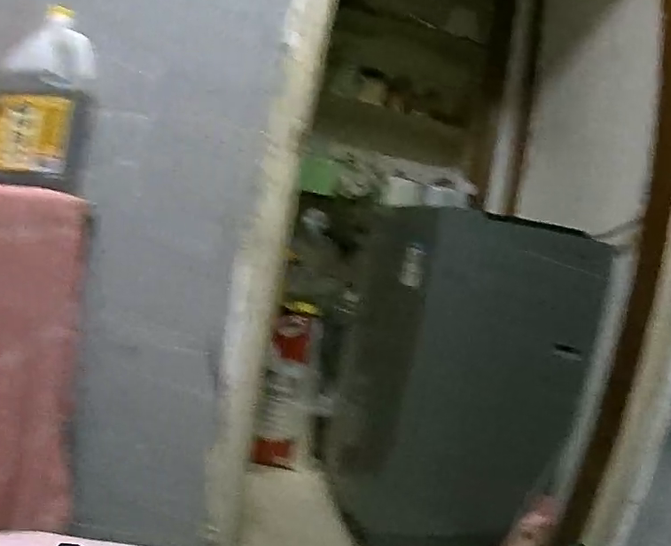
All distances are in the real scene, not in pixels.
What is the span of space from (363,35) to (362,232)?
877 millimetres

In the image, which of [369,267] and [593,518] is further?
[369,267]

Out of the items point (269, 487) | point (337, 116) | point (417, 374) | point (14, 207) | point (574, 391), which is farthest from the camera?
point (337, 116)

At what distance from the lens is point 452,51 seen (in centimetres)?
205.8

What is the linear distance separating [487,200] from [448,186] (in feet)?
0.532

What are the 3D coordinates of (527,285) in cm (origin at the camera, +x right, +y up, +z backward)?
(43.5, -1.5, -118.5)

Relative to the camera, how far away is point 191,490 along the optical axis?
0.720 m

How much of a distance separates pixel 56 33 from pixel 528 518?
4.489 feet

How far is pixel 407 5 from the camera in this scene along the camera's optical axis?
201.5cm

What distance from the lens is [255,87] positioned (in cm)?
69.7

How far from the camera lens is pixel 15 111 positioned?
1.829 ft

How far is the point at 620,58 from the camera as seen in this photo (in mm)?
1351

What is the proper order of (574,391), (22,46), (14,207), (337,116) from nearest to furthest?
(14,207)
(22,46)
(574,391)
(337,116)

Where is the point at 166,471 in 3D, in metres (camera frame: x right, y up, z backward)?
(-0.243, -0.276, -0.709)

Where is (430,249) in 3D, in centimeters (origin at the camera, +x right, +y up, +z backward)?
(20.1, 5.5, -115.4)

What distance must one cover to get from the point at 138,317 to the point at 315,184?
1233mm

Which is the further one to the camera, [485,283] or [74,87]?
[485,283]

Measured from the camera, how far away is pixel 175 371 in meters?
0.703

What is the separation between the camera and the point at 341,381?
1.588m

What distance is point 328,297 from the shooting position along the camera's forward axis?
69.67 inches

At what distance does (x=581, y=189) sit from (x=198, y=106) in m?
1.210

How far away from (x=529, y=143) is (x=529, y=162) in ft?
0.255
